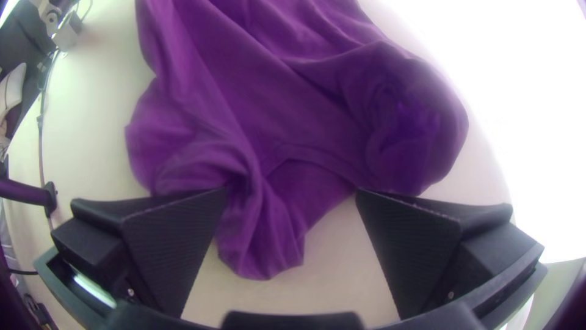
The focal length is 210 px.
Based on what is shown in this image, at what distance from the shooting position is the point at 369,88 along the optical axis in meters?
0.167

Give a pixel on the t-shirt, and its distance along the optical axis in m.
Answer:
[268,110], 0.184 m

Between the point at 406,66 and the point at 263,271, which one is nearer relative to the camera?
the point at 406,66

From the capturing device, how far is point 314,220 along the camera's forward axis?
187 millimetres

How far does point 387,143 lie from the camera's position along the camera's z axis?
0.589 ft

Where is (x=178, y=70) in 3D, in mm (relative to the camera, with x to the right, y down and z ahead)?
(-108, -65, 168)

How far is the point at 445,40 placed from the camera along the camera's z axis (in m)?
0.345

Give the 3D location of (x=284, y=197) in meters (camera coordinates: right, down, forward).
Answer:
(-0.009, 0.051, 0.184)

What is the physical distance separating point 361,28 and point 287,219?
22.9 cm

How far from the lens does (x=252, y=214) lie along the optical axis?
0.156m

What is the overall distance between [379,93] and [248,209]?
0.465ft

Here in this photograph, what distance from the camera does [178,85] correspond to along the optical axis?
168 mm

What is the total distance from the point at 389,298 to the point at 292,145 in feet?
0.723

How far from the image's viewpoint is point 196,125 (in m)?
0.163

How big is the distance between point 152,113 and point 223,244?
13.3cm

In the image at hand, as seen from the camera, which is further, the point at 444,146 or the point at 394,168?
the point at 394,168

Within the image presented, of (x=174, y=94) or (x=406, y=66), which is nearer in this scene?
(x=406, y=66)

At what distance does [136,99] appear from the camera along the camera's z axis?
0.679 ft
